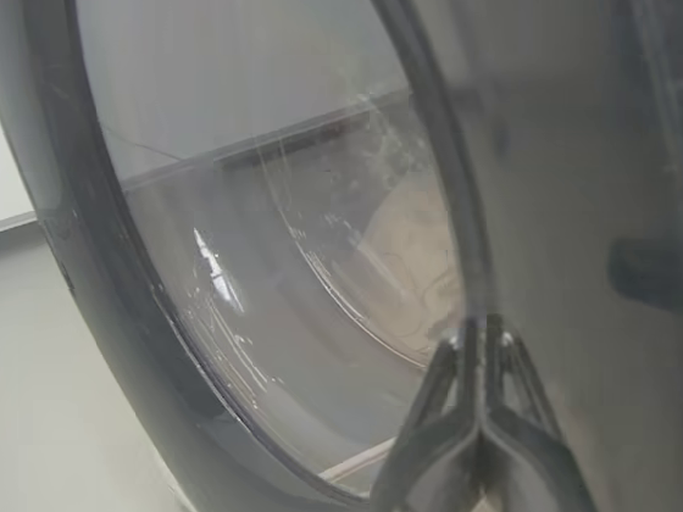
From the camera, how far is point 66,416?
About 88.0 cm.
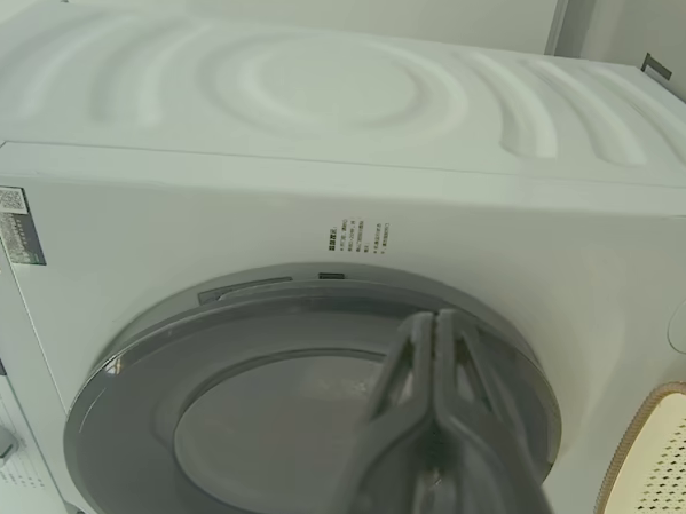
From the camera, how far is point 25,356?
About 43.7 cm.
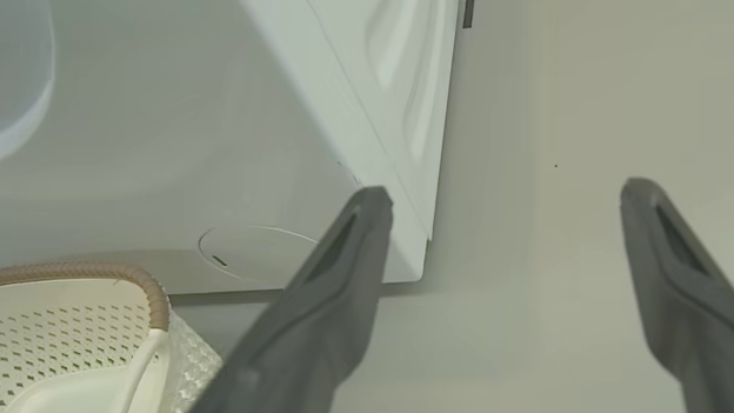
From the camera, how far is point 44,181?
About 45.8 cm.
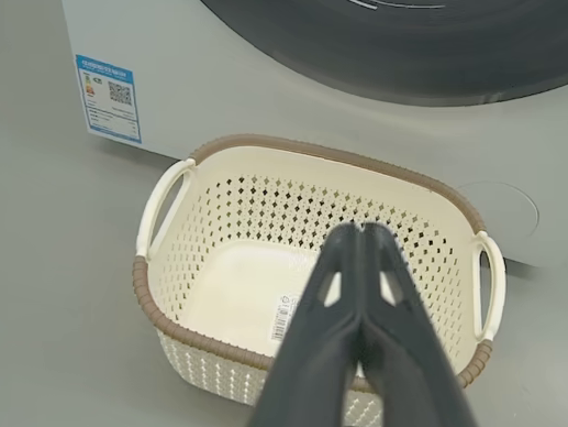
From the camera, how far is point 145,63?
About 57.4 cm.
